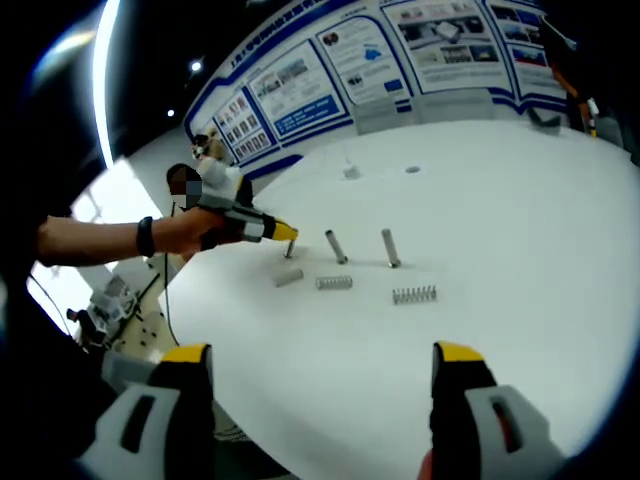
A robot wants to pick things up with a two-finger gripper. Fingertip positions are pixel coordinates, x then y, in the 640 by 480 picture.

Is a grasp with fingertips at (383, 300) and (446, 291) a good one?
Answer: Yes

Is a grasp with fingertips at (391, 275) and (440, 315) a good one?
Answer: No

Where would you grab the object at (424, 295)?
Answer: [[381, 299], [447, 289]]

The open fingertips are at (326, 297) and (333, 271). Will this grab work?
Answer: Yes

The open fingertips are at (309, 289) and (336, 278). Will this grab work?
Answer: No

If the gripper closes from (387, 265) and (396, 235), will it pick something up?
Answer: Yes

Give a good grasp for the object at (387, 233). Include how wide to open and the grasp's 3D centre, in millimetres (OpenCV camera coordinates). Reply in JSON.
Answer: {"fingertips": [[377, 253], [404, 245]], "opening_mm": 37, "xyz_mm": [86, 2, 257]}

